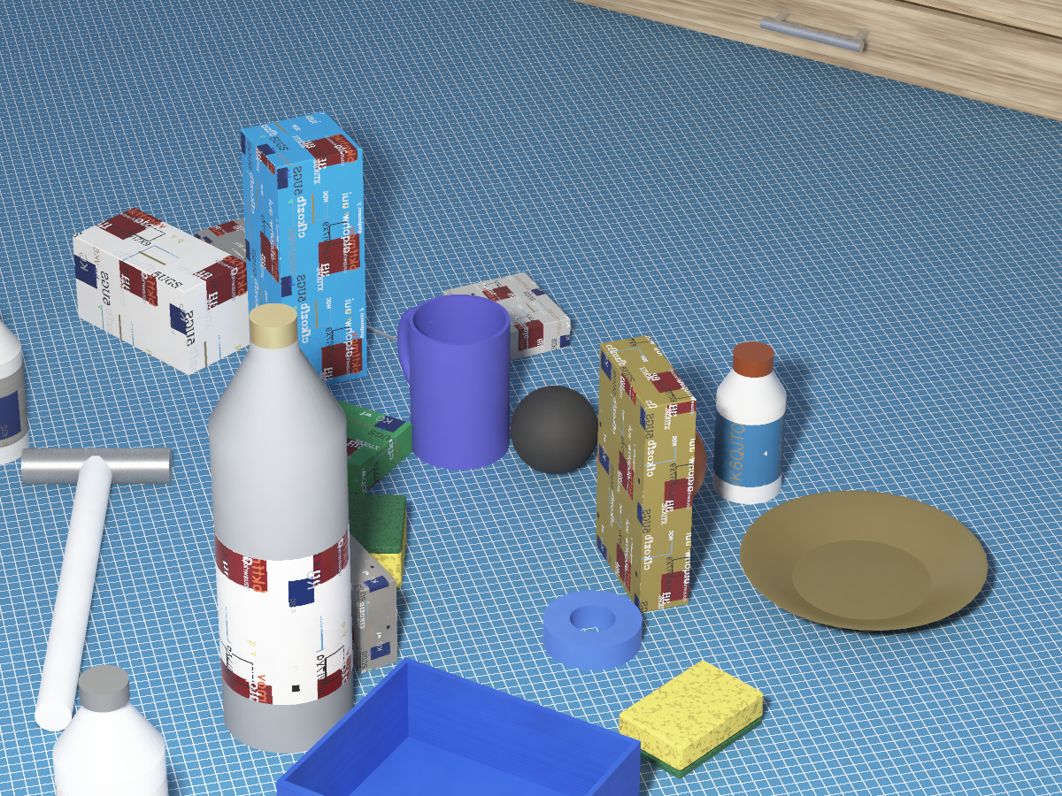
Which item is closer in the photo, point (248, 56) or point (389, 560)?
point (389, 560)

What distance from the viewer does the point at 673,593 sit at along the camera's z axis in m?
2.283

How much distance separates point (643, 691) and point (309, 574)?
10.64 inches

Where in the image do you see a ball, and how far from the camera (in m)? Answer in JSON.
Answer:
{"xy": [554, 429], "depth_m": 2.393}

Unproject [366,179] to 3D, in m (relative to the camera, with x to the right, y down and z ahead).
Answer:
(-0.144, -0.192, 2.838)

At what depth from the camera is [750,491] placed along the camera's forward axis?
2.397 metres

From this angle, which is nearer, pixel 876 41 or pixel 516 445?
pixel 516 445

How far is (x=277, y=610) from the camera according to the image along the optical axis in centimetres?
208.2

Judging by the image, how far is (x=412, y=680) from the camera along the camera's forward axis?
83.76 inches

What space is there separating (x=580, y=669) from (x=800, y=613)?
160 millimetres

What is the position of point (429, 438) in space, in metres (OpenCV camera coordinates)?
(-0.076, 0.030, 2.433)

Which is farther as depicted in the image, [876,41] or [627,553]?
[876,41]

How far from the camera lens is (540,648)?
2245mm

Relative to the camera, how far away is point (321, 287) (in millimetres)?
2493

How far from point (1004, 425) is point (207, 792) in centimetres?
73.7

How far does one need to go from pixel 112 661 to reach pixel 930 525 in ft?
1.966

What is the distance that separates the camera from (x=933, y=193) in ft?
9.270

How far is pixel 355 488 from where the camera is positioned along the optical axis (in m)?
2.406

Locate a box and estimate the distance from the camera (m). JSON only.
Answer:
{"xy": [162, 290], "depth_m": 2.532}
